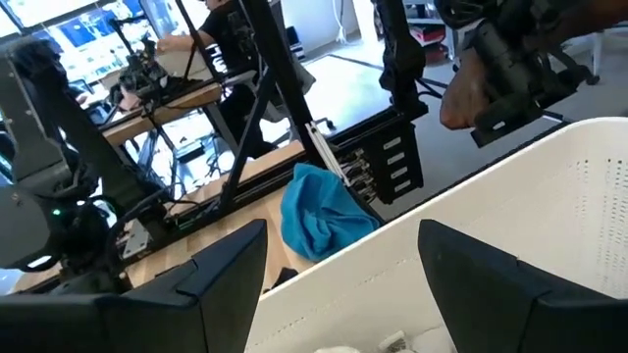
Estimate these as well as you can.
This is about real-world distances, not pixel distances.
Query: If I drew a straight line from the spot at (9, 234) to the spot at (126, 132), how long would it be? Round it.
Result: Approximately 1.57 m.
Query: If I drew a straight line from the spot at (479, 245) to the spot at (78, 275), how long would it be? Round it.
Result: Approximately 0.39 m.
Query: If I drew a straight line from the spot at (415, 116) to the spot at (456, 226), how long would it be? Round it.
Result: Approximately 0.56 m.
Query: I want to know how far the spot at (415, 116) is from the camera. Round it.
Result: It's 0.72 m away.
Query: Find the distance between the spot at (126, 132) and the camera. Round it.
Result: The camera is 1.66 m from the spot at (126, 132).
